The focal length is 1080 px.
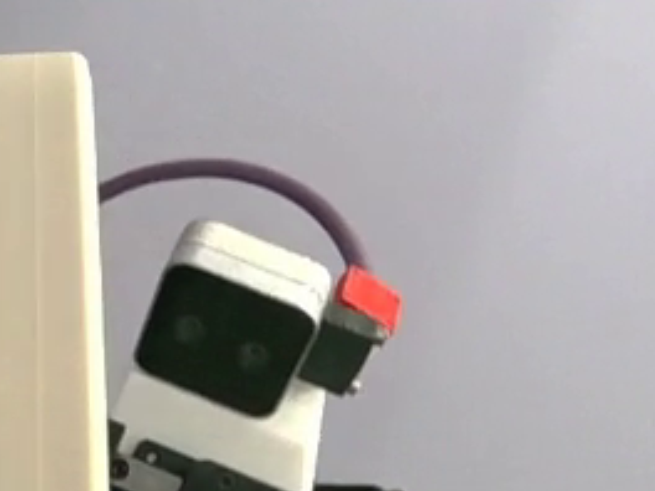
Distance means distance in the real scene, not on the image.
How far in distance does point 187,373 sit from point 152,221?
0.496 metres

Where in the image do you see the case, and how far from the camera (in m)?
(31, 405), 0.085 m

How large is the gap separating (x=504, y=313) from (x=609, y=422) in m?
0.102

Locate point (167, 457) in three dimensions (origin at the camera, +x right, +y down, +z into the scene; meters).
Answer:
(-0.041, 0.055, 0.277)

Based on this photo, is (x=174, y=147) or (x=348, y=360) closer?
(x=348, y=360)

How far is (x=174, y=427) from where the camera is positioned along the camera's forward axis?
28.3 centimetres

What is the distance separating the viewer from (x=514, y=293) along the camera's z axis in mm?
783

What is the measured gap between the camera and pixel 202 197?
0.770m

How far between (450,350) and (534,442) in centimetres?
8.5

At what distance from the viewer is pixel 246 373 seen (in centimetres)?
28.2

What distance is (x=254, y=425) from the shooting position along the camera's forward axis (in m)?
0.285

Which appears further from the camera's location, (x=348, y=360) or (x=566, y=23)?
(x=566, y=23)

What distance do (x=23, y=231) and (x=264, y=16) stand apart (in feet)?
2.288

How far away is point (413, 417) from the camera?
780 mm

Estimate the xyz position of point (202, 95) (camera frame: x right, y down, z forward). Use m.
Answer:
(-0.089, -0.104, 0.772)

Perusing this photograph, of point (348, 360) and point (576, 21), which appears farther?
point (576, 21)

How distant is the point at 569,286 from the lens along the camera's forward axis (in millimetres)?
785

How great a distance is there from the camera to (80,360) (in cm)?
8.9
